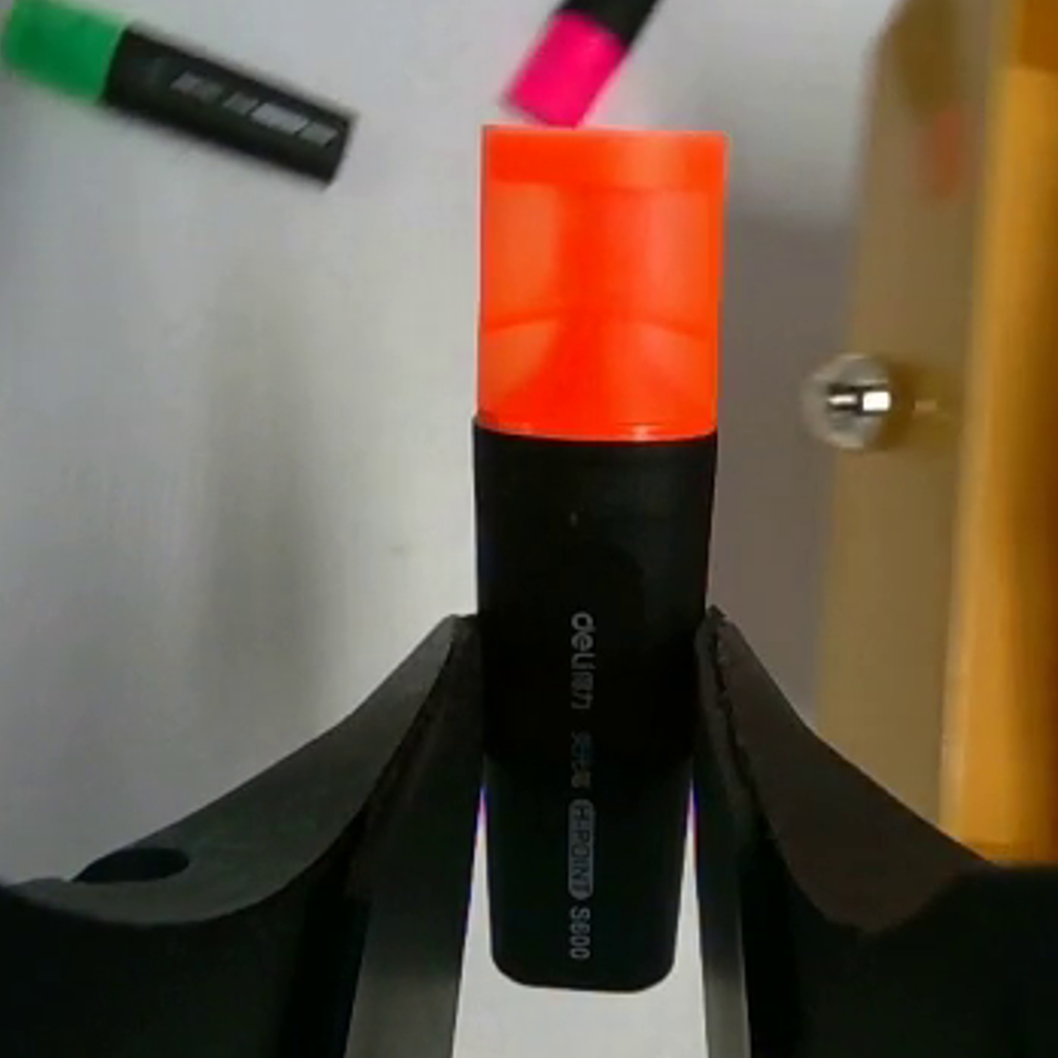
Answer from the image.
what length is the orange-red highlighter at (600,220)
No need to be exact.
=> around 10 cm
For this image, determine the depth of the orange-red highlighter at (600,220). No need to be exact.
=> Somewhere near 13 cm.
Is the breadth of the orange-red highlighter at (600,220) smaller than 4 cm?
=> Yes.
